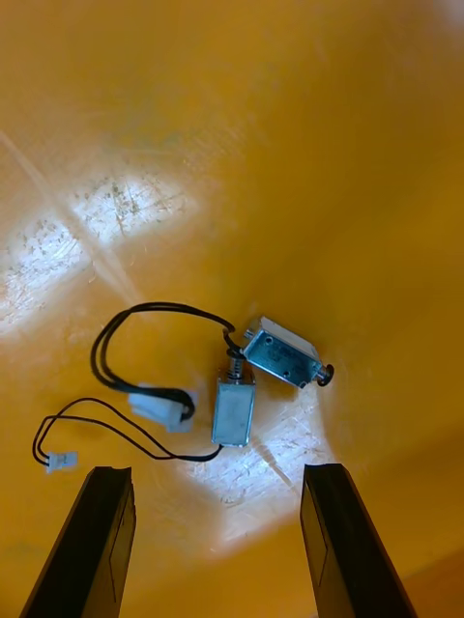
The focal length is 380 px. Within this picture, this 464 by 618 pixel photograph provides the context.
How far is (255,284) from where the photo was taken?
0.109m

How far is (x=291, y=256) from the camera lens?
106 millimetres

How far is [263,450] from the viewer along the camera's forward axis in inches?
5.03

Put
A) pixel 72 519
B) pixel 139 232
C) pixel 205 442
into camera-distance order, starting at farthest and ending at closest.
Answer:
pixel 205 442
pixel 139 232
pixel 72 519

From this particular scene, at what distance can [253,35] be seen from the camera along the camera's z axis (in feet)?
0.293

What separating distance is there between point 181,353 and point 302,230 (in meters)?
0.051

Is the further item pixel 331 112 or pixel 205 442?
pixel 205 442

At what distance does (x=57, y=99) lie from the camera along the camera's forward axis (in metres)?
0.093

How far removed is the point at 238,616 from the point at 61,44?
0.682 ft

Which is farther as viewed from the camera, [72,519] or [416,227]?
[416,227]

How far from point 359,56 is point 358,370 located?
86 millimetres

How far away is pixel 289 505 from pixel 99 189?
0.123 meters

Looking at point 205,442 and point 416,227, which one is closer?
point 416,227

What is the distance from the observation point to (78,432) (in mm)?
124

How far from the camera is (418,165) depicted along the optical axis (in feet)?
0.324

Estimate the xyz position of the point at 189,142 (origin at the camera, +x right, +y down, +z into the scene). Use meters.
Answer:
(-0.008, -0.040, 0.097)

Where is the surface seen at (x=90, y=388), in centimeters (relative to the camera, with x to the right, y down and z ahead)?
(-4.1, 2.8, 11.8)

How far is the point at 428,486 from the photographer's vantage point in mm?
134

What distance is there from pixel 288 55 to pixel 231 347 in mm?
76

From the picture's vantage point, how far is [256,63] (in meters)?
0.091

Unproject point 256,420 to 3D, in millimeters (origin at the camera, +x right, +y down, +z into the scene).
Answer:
(11, 39, 124)

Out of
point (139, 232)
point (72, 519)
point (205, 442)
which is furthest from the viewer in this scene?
point (205, 442)

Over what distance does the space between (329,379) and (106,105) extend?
95 mm
